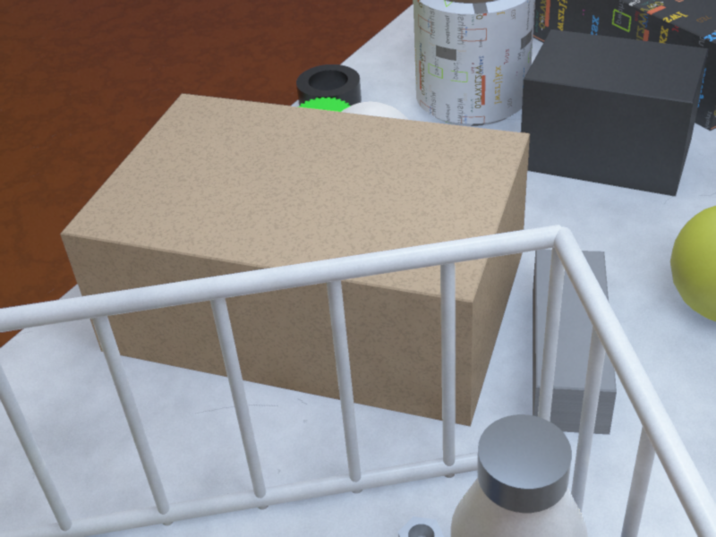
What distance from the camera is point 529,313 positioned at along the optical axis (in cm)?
56.8

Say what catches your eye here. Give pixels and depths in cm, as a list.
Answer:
- box (612, 109): 62.0 cm

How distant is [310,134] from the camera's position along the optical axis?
22.22 inches

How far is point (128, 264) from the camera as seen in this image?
1.663 feet

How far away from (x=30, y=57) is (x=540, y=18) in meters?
1.789

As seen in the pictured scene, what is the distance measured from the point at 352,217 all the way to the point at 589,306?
175mm

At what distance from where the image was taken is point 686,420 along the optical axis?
19.67 inches

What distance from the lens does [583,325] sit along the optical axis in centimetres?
50.9

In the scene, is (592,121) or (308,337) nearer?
(308,337)

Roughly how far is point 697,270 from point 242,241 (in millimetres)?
247

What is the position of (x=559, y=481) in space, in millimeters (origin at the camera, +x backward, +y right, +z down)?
(-299, 63, 67)

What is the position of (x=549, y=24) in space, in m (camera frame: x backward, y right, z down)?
(-0.799, 0.161, -0.205)

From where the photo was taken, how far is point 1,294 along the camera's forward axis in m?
1.638

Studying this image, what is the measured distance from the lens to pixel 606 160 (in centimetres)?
64.6

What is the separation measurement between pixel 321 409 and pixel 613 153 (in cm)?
27.3

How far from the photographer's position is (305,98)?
746 millimetres

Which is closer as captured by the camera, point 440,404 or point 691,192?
point 440,404

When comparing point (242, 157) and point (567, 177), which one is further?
point (567, 177)
